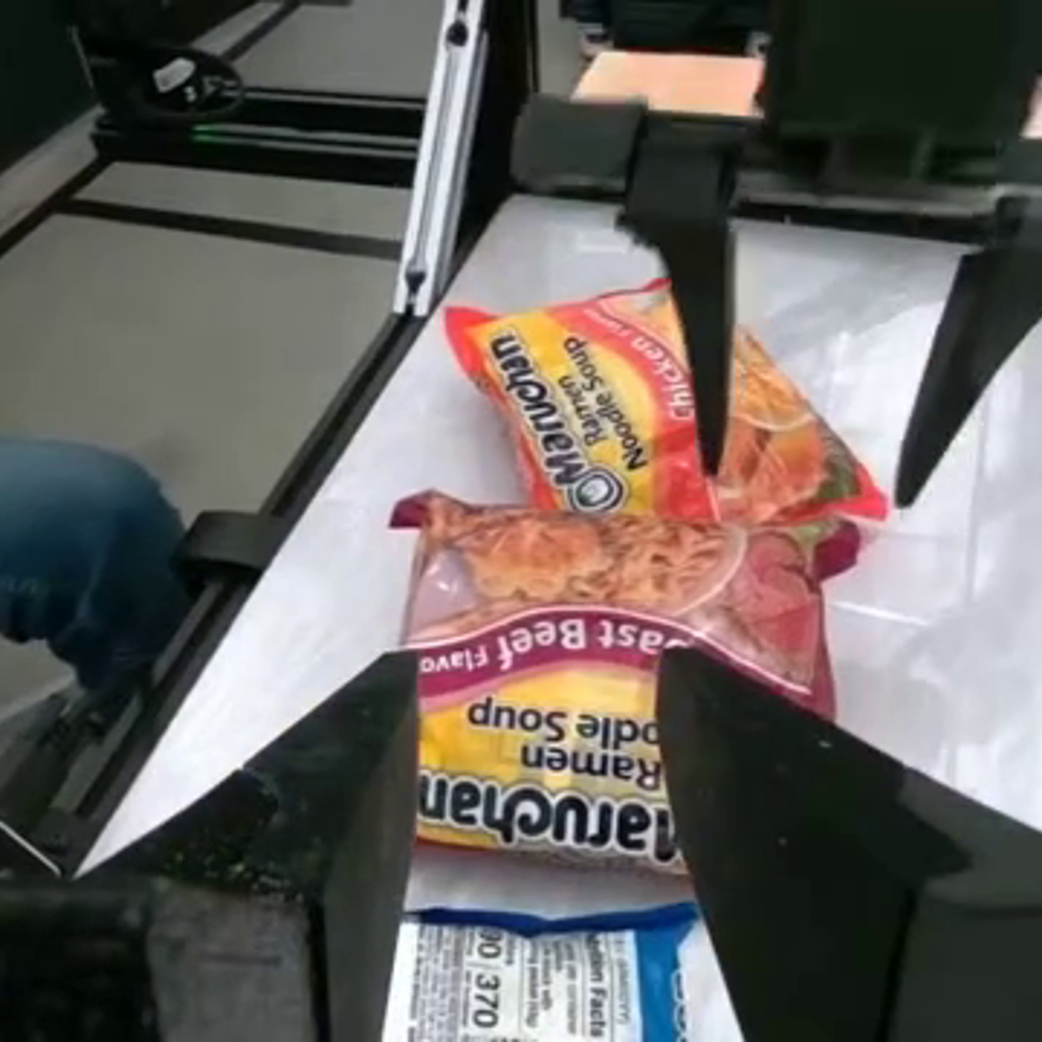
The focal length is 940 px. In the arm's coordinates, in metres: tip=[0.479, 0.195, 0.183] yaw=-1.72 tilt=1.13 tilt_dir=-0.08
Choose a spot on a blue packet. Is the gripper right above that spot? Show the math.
Blue packet: at (571, 971)
Spot straight below the gripper: below the picture
Gap right in the picture ≈ -0.002 m
Gap up in the picture ≈ 0.015 m
Picture right, in the arm's axes = (cos(yaw), sin(yaw)) = (cos(-1.72), sin(-1.72)) = (-0.149, -0.989)
Picture up, in the arm's axes = (-sin(yaw), cos(yaw)) = (0.989, -0.149)
Move = gap right · picture right + gap up · picture up = -0.002 · (-0.149, -0.989) + 0.015 · (0.989, -0.149) = (0.015, 0.000) m
Goal = tip + move = (0.479, 0.195) + (0.015, 0.000) = (0.494, 0.195) m
Length of the move = √(0.015² + 0.000²) = 0.015 m
Lined up (within 0.02 m)? 0.015 < 0.02, so yes
